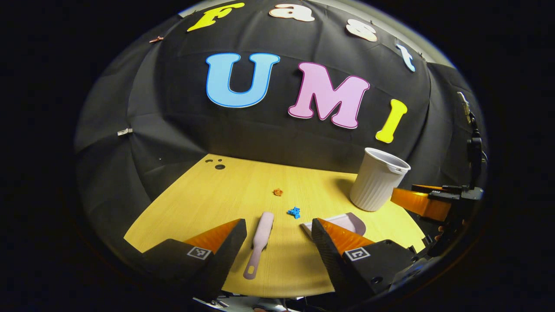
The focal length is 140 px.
- Roughly how far is the small pale pink broom at [260, 242] from the yellow desktop at [225, 190] in the actual scene?
- 0.272 meters
- What's the range from the camera to the small pale pink broom at [260, 242]?
- 0.251 meters
- Could you estimate how far the orange scrap at [278, 191] is from the camera?
- 0.508 meters
- Looking at this photo, what's the depth of the white ribbed garbage bin at [377, 180]?
- 0.387 meters
- The point at [268, 92] — depth?
- 0.513 meters
